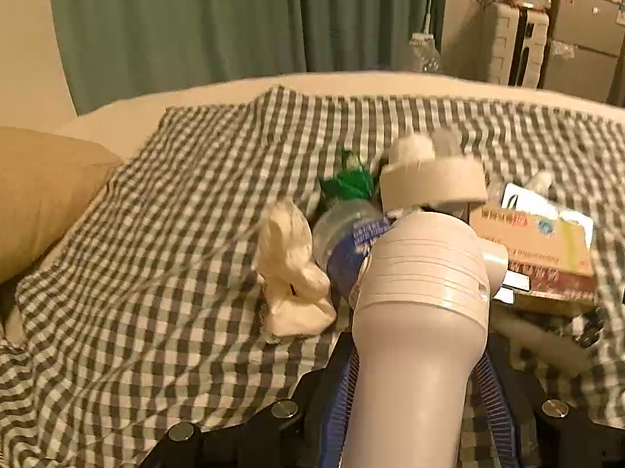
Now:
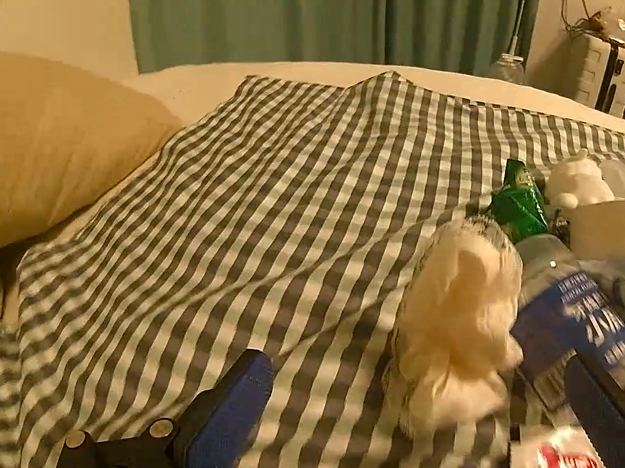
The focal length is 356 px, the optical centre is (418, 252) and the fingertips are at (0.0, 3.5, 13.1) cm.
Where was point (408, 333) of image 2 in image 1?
[262, 279]
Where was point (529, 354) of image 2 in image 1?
[340, 284]
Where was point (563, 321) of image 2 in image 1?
[355, 257]
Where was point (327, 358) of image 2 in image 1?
[223, 307]
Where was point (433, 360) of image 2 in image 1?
[274, 295]
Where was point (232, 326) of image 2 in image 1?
[168, 299]
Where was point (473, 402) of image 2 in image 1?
[306, 319]
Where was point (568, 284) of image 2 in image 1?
[361, 231]
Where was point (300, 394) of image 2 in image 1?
[209, 332]
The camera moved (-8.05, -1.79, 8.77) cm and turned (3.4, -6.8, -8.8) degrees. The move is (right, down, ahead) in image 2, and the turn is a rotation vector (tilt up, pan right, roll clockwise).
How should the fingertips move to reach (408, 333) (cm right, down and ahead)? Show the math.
Match in image 1: (262, 279)
Lens distortion: too large to triangulate
Depth by eye: about 15.9 cm
Right of the camera = (x - centre x) * depth / focal length = (408 - 418) * 15.9 / 356 = -0.4 cm
Down from the camera = (y - centre y) * depth / focal length = (333 - 252) * 15.9 / 356 = 3.6 cm
Offset = (right, down, depth) - fingertips = (-0.4, 3.6, 15.9) - (0.0, 3.5, 13.1) = (-0.4, 0.1, 2.8) cm
Is that point where the fingertips would close? no
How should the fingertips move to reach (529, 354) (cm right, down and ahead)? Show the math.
Match in image 1: (340, 284)
Lens distortion: small
Corrected for the turn = (340, 284) rotated by (-3.4, 6.8, 8.8) degrees = (377, 296)
Disparity in x = 377 - 529 = -152 px
Pixels from centre = 377 - 418 = -41 px
Depth = (focal length * move right - pixels from centre * move ahead) / disparity = (356 * (-8.05) - (-41) * 8.77) / (-152) = (-2865.8 - (-359.57)) / (-152) = -2506.23 / (-152) = 16.5 cm
Right of the camera: about 5.5 cm
Down from the camera: about 5.0 cm
Offset = (right, down, depth) - fingertips = (5.5, 5.0, 16.5) - (0.0, 3.5, 13.1) = (5.5, 1.5, 3.4) cm
Is that point where the fingertips would close? no
